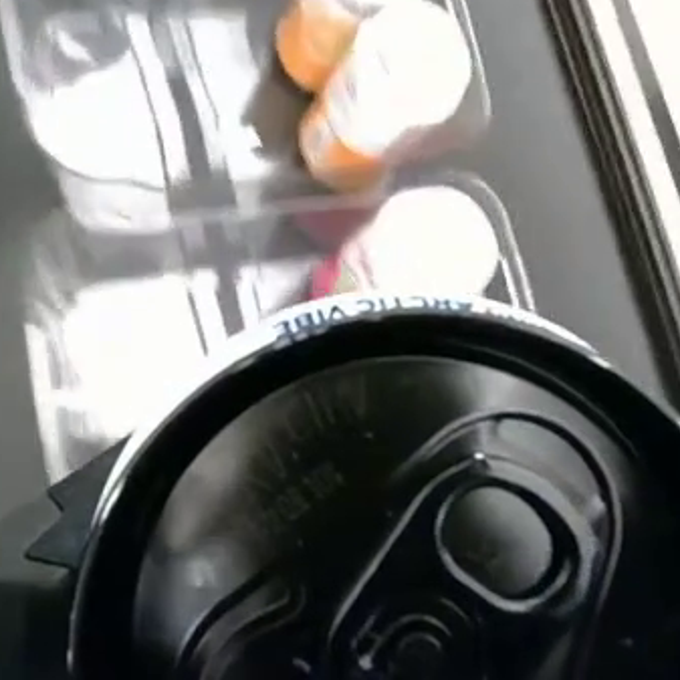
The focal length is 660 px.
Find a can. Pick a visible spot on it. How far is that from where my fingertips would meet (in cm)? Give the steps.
Where the fingertips would meet: pixel (358, 432), depth ≈ 10.9 cm
Can: pixel (402, 77), depth ≈ 33.9 cm
Ahead = object depth − fingertip depth = 33.9 − 10.9 = 23.0 cm
Right of the fingertips ≈ 4.5 cm
Down from the fingertips ≈ -14.5 cm
Straight-line distance = √(ahead² + right² + down²) = √(23.0² + 4.5² + (-14.5)²) = 27.6 cm
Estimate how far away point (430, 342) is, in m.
0.072
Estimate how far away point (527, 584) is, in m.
0.066
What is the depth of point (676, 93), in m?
1.953
